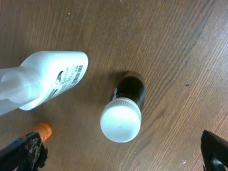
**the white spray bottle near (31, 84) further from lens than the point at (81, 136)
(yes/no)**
No.

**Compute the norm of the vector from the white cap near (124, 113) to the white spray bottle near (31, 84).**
Just about 75 millimetres.

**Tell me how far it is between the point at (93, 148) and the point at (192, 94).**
It comes to 171 millimetres.

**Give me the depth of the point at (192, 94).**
Estimated at 203 millimetres.

